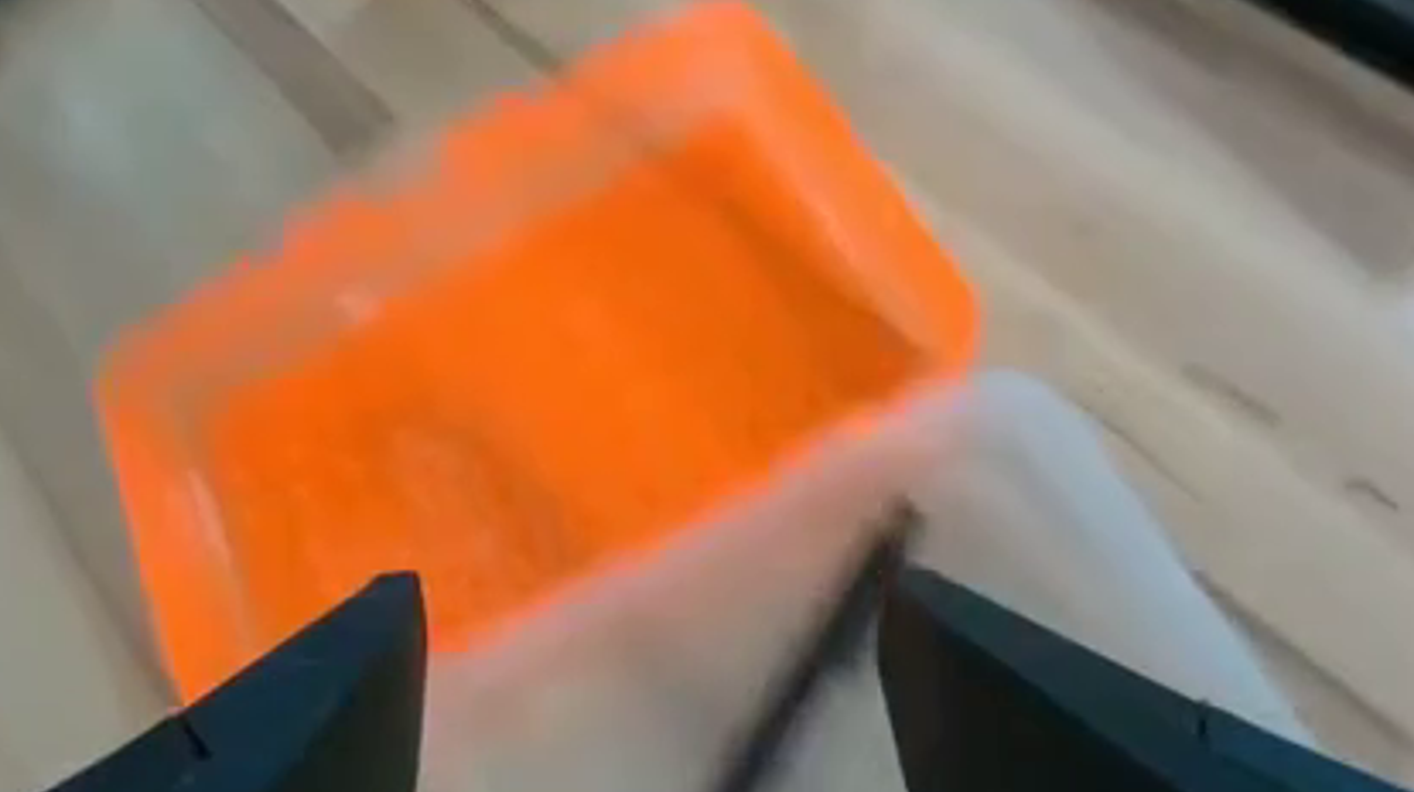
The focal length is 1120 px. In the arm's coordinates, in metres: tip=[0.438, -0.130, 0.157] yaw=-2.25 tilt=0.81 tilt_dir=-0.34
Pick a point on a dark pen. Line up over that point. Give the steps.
Dark pen: at (749, 752)
Going straight down, the gripper lands at: (853, 783)
Error right in the image ≈ -0.023 m
Error up in the image ≈ 0.007 m
Image right, in the arm's axes = (cos(yaw), sin(yaw)) = (cos(-2.25), sin(-2.25)) = (-0.628, -0.778)
Image up, in the arm's axes = (-sin(yaw), cos(yaw)) = (0.778, -0.628)
Move = error right · image right + error up · image up = -0.023 · (-0.628, -0.778) + 0.007 · (0.778, -0.628) = (0.020, 0.013) m
New position = tip + move = (0.438, -0.130) + (0.020, 0.013) = (0.458, -0.117) m
Length of the move = √(0.020² + 0.013²) = 0.024 m
Lined up already (within 0.02 m)? 0.024 ≥ 0.02, so no
